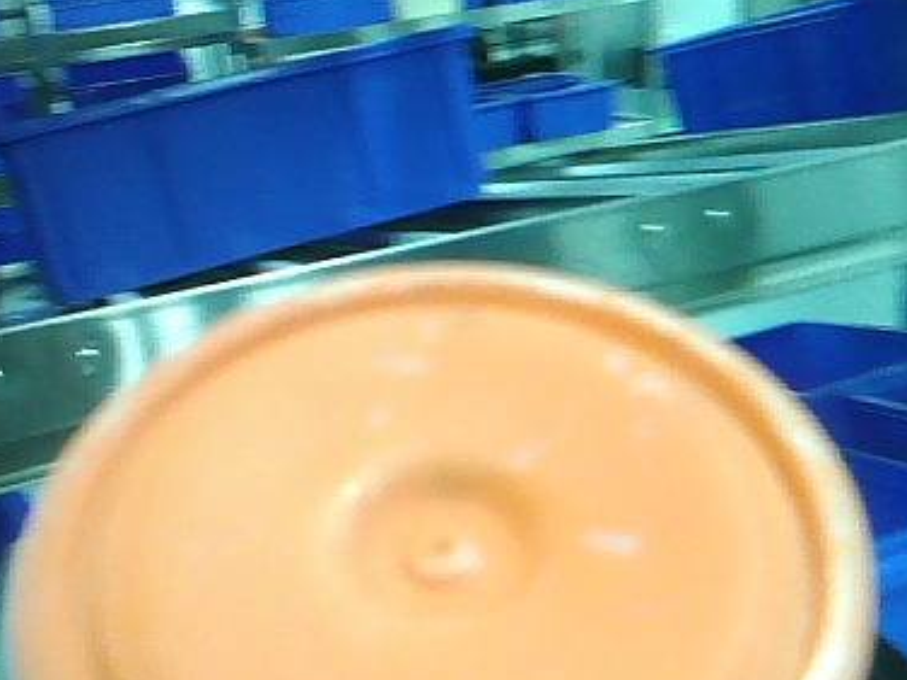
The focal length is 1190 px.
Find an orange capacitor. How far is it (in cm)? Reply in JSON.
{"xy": [445, 604], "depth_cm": 7.8}
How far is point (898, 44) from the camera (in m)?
1.407
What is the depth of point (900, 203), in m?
0.991
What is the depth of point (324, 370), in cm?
8.8
